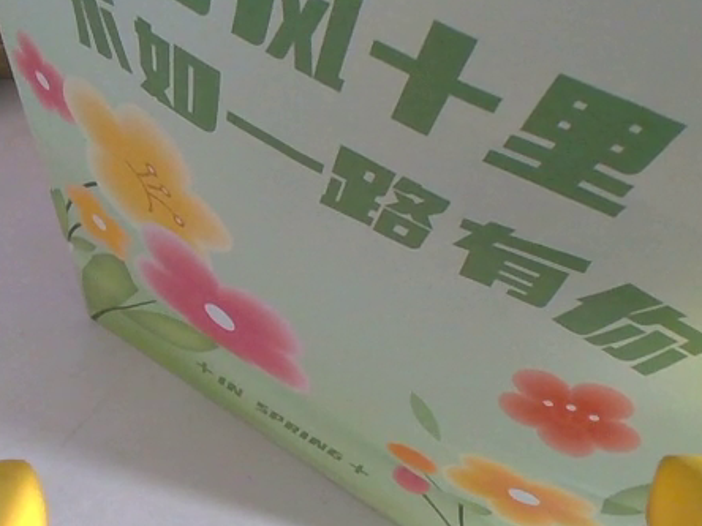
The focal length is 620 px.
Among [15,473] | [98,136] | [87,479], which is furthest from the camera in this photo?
[87,479]

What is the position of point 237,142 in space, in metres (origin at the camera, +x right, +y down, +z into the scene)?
(-0.023, -0.024, 0.125)

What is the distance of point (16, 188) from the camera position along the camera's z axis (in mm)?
315

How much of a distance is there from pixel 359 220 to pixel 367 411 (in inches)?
3.32

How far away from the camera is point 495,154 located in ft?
0.31

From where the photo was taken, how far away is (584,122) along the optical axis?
82 millimetres

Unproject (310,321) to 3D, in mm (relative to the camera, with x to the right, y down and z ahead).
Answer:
(-11, 15, 164)

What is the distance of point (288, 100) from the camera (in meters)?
0.11

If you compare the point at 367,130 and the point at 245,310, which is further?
the point at 245,310

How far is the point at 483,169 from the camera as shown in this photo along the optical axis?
0.10 meters

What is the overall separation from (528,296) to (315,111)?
5.0 cm

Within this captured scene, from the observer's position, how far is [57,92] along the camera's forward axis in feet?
0.53

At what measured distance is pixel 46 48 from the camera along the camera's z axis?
0.492 ft

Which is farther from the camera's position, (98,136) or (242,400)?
(242,400)

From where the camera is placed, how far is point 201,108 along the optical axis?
12.4cm

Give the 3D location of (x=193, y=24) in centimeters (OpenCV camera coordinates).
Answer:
(-2.8, -4.2, 10.9)

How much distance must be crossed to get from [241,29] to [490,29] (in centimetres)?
4.4

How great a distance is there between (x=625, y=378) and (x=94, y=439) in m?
0.21

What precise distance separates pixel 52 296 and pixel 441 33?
25.6 cm

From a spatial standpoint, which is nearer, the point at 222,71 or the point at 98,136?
the point at 222,71

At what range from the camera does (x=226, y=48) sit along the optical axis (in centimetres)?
10.7

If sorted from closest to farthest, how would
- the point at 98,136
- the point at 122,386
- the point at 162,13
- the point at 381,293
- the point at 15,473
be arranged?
the point at 15,473 < the point at 162,13 < the point at 381,293 < the point at 98,136 < the point at 122,386

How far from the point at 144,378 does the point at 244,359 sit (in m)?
0.08
